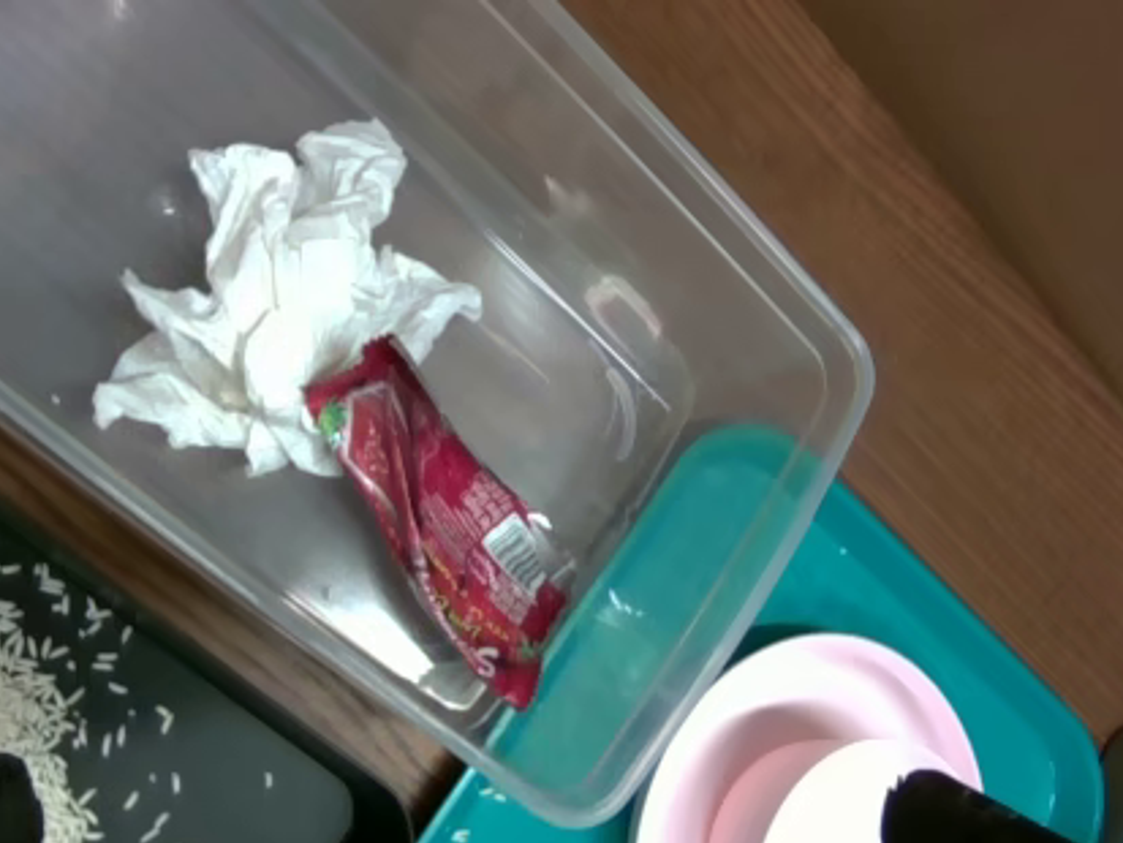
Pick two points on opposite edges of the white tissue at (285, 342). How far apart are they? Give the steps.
True size ≈ 12.2 cm
Edges: (248, 461), (356, 124)
Size in pixels = √((356 - 248)² + (461 - 124)²) = 354 px
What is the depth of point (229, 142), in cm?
32.2
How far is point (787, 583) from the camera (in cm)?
39.9
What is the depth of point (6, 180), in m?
0.294
